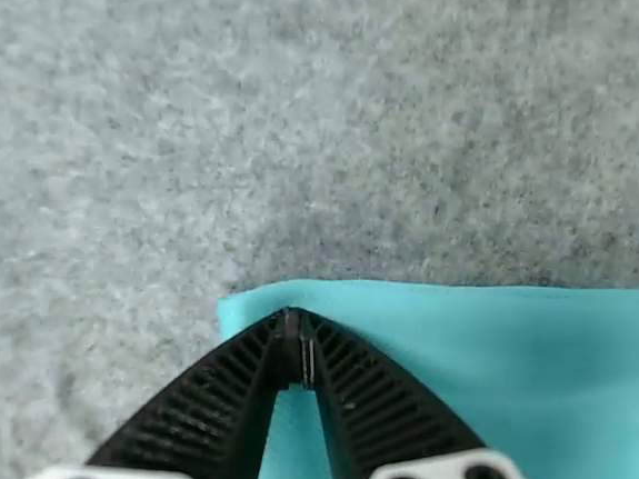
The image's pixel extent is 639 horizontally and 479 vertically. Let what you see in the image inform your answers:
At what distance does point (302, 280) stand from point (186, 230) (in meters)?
0.029

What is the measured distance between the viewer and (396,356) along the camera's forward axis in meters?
0.118

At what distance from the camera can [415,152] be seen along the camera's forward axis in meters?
0.112

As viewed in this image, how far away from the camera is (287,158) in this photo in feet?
0.366

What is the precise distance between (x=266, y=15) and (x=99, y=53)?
36mm

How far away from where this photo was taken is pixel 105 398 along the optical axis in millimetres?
120

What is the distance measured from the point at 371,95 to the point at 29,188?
0.077m

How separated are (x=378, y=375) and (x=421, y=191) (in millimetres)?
42

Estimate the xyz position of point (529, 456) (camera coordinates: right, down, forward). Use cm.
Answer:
(5.1, 5.2, 12.2)

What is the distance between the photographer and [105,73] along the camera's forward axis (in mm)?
107

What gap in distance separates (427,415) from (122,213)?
0.251 ft

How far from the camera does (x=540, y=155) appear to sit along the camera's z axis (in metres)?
0.114

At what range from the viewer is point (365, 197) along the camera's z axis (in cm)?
11.4

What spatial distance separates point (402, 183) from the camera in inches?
4.47

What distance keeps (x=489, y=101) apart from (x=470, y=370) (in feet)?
0.201

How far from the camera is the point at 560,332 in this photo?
117mm

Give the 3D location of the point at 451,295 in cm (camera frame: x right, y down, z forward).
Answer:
(3.0, 1.3, 11.6)

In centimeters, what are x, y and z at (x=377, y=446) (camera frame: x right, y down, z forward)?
(1.0, 3.4, 8.4)
